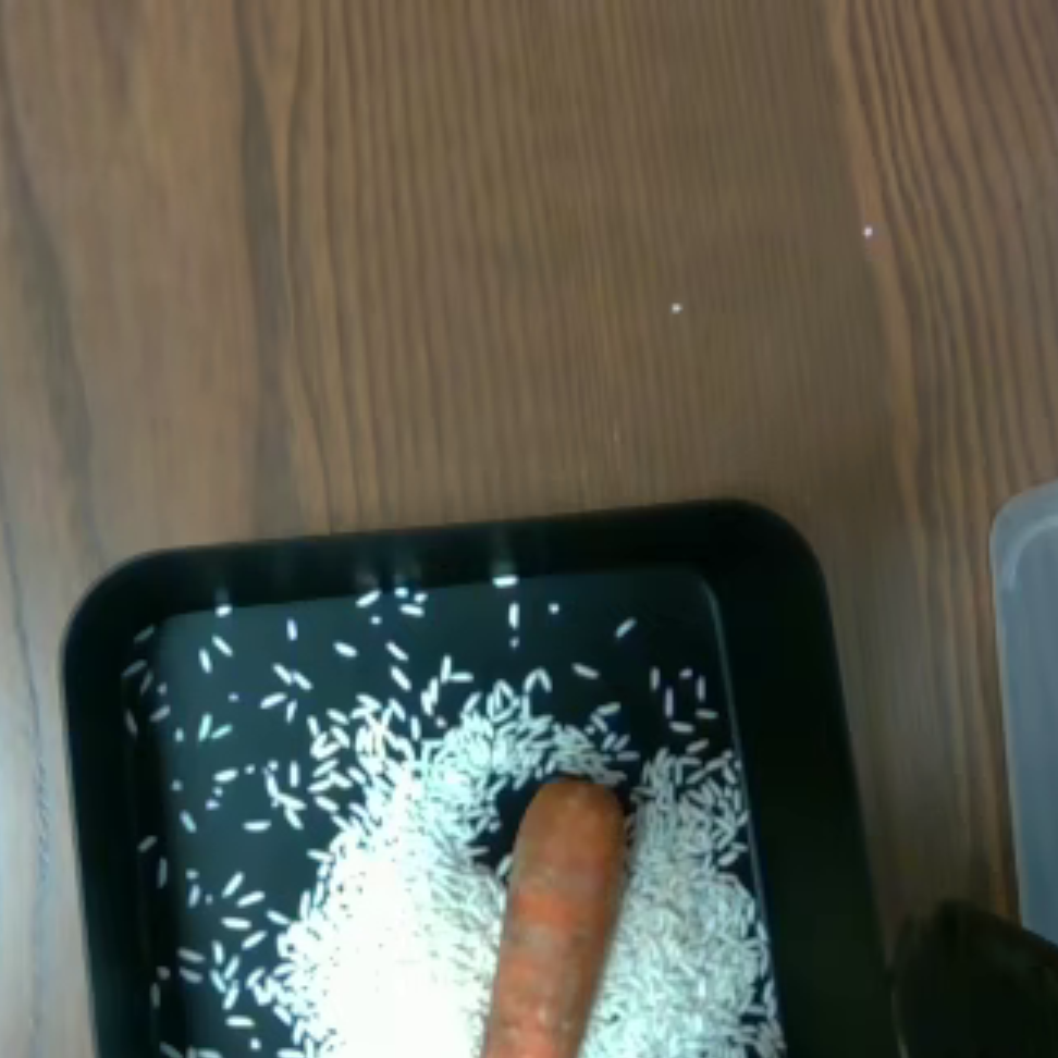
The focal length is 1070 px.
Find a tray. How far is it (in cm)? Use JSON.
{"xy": [109, 853], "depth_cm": 25.3}
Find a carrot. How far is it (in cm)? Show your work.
Position in the image: (550, 961)
Opposite edges: (496, 972), (600, 990)
Apparent span = sqrt((600 - 496)**2 + (990 - 972)**2) = 106 px
True span ~ 2.7 cm
Depth = focal length * true span / apparent span = 1070 * 2.7 / 106 = 27.3 cm
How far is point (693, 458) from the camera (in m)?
0.311
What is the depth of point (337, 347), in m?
0.297
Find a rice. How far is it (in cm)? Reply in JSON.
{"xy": [396, 977], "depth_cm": 27.4}
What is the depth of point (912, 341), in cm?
33.0
